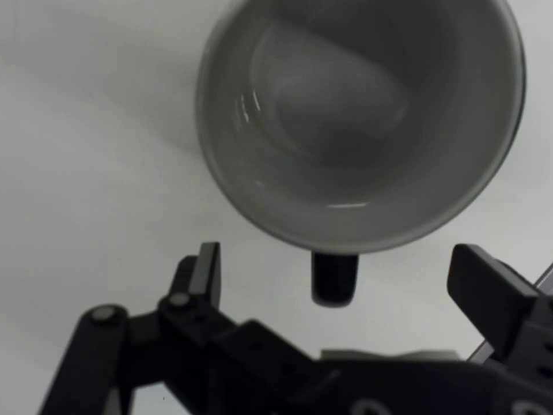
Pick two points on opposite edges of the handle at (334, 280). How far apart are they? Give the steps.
Actual size ≈ 1.8 cm
Opposite edges: (311, 279), (356, 282)
Size in pixels = √((356 − 311)² + (282 − 279)²) = 45 px
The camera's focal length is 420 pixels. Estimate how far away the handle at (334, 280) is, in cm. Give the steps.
Distance from the camera = focal length × actual size / size in pixels = 420 × 1.8 / 45 = 16.8 cm
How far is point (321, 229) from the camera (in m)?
0.141
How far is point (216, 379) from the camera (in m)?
0.096
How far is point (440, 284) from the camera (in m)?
0.243
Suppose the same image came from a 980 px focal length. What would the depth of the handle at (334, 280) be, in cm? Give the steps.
Distance from the camera = focal length × actual size / size in pixels = 980 × 1.8 / 45 = 39.2 cm
